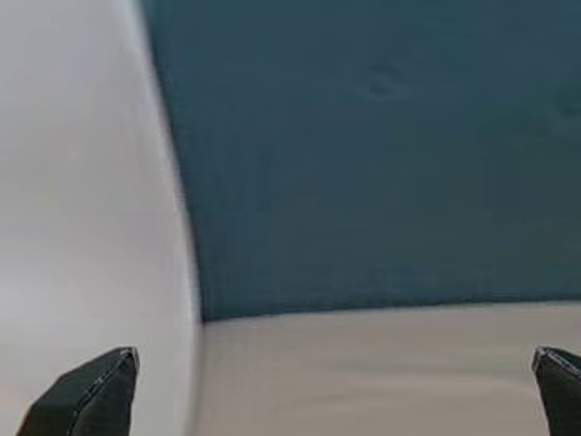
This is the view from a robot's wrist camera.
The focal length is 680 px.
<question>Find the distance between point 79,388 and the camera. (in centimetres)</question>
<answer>8.9 centimetres</answer>
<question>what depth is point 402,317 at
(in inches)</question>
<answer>31.6 inches</answer>
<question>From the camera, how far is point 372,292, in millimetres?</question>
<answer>810 millimetres</answer>
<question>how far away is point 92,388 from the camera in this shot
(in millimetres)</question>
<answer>89 millimetres</answer>
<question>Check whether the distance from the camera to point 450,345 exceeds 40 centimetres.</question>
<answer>Yes</answer>
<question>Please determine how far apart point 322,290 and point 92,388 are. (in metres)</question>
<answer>0.716 metres</answer>
